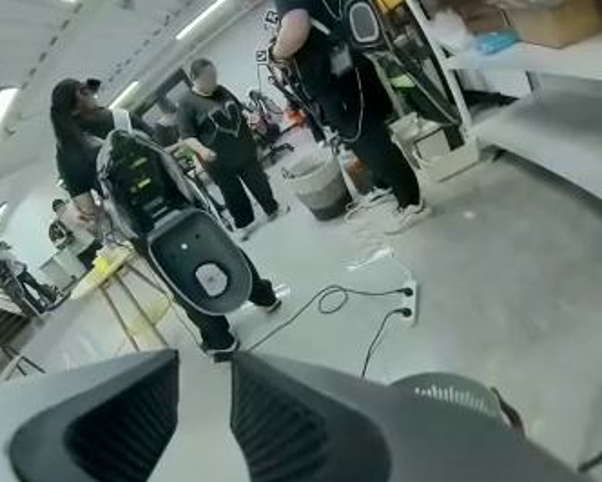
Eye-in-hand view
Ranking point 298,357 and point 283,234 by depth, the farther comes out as point 283,234.
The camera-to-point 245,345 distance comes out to 140 cm.
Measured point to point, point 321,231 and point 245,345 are 96 cm apart.
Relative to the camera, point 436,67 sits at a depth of 215 cm.
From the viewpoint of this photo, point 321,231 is 200 cm away.
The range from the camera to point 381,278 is 137 cm.
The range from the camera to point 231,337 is 142 cm.
